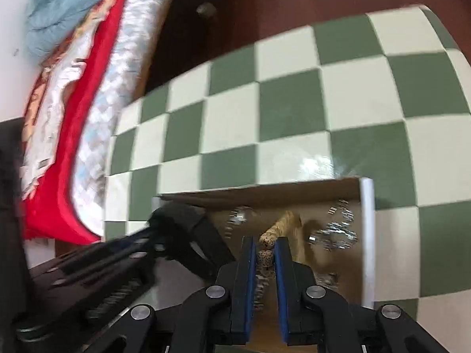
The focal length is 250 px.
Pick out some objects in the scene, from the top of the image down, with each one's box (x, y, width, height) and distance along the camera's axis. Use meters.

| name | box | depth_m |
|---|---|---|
| small metal part | [206, 285, 19, 13] | 0.077 |
| small metal part | [306, 285, 20, 14] | 0.076 |
| small metal part | [381, 304, 20, 15] | 0.061 |
| small metal part | [130, 305, 21, 15] | 0.062 |

